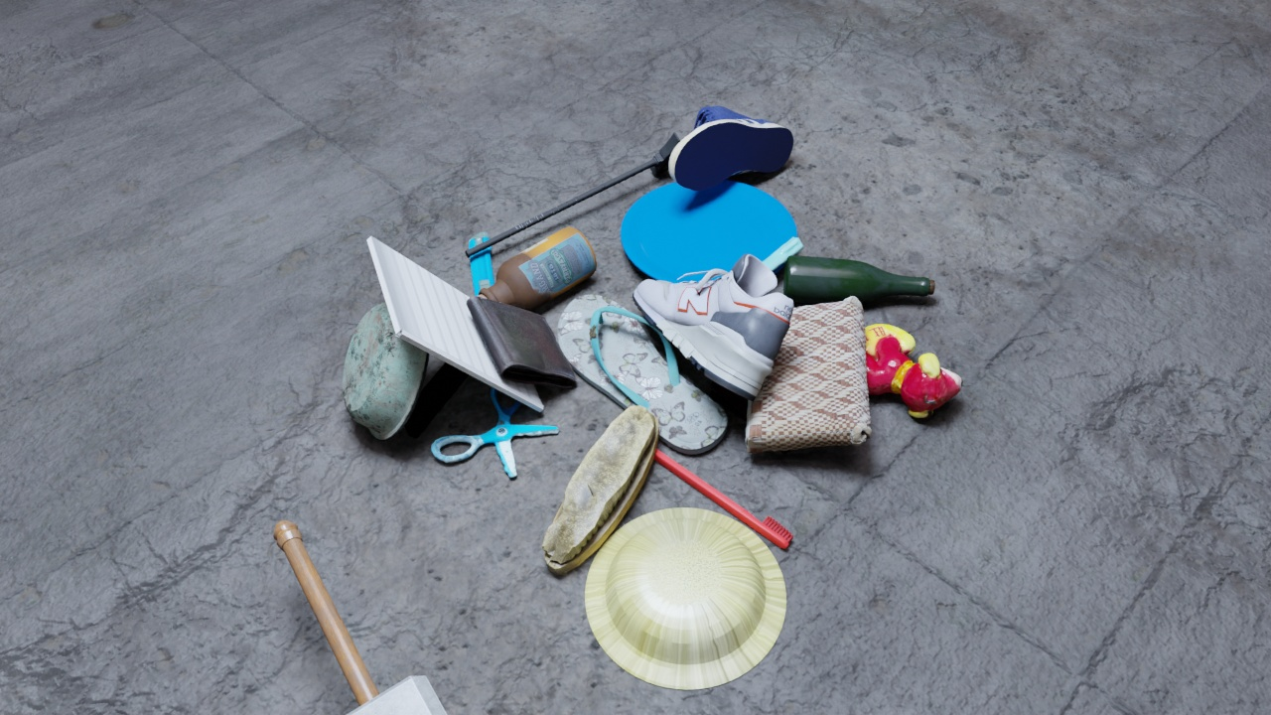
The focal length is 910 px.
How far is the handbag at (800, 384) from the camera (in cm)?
96.0
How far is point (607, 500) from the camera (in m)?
0.875
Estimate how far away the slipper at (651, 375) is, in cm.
100.6
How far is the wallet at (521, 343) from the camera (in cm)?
99.0
